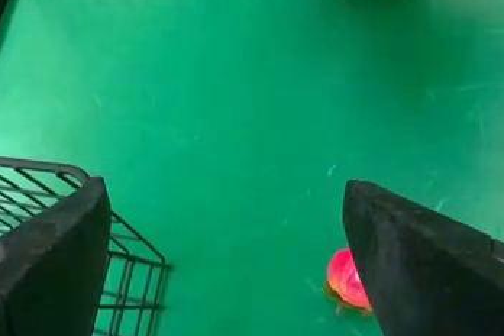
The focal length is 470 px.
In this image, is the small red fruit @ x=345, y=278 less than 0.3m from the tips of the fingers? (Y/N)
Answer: Y.
